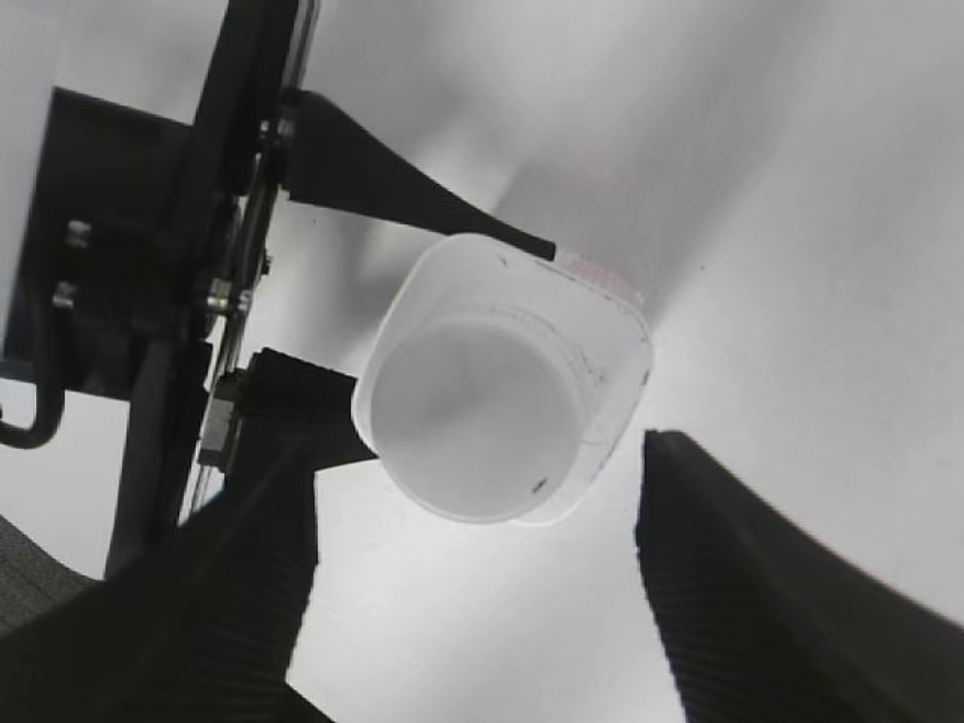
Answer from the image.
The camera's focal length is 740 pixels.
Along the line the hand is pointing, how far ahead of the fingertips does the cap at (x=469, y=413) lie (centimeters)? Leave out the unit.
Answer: 1.5
